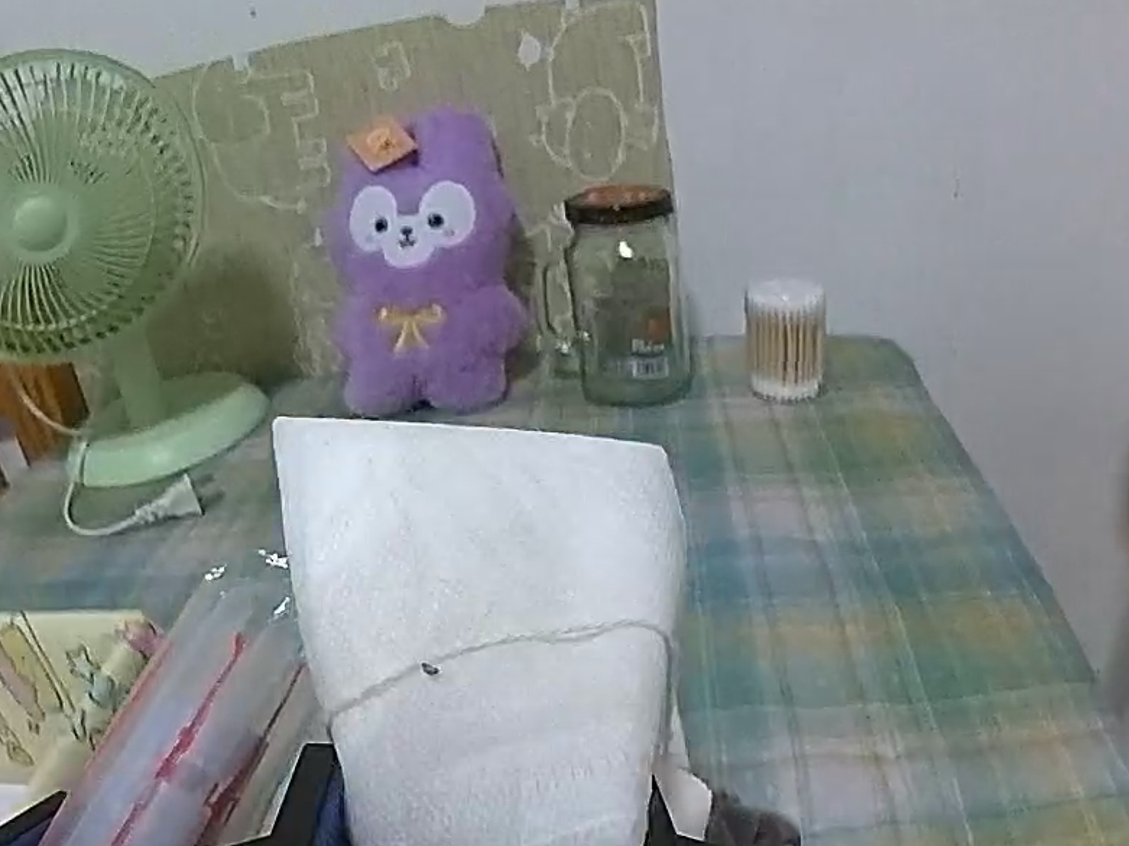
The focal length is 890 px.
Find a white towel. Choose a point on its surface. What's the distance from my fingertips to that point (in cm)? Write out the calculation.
Where the fingertips would meet: pixel (477, 792), depth ≈ 12.9 cm
White towel: pixel (489, 586), depth ≈ 11.6 cm
Forward = object depth - fingertip depth = 11.6 - 12.9 = -1.3 cm
Right of the fingertips ≈ 0.1 cm
Down from the fingertips ≈ -3.1 cm
Straight-line distance = √(forward² + right² + down²) = √((-1.3)² + 0.1² + (-3.1)²) = 3.4 cm
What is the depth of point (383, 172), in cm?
60.7
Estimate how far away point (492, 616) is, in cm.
11.3
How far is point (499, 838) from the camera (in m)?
0.09
